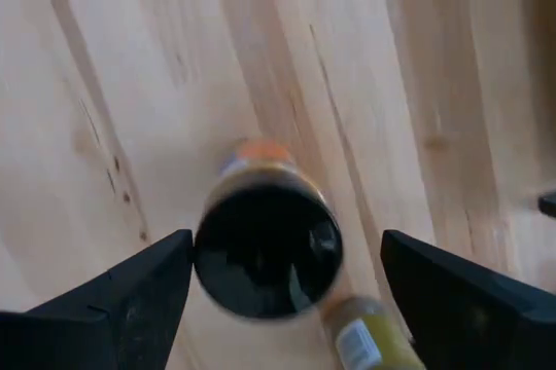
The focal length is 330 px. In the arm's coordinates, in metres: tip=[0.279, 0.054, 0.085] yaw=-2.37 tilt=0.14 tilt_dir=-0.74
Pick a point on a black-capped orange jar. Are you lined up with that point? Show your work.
Black-capped orange jar: pixel (268, 242)
Going straight down, the gripper lands at: (290, 242)
Error right in the image ≈ -0.007 m
Error up in the image ≈ 0.003 m
Image right, in the arm's axes = (cos(yaw), sin(yaw)) = (cos(-2.37), sin(-2.37)) = (-0.717, -0.697)
Image up, in the arm's axes = (-sin(yaw), cos(yaw)) = (0.697, -0.717)
Move = error right × image right + error up × image up = -0.007 × (-0.717, -0.697) + 0.003 × (0.697, -0.717) = (0.007, 0.003) m
New position = tip + move = (0.279, 0.054) + (0.007, 0.003) = (0.286, 0.057) m
Distance to move = √(0.007² + 0.003²) = 0.008 m
Lined up (within 0.02 m)? 0.008 < 0.02, so yes
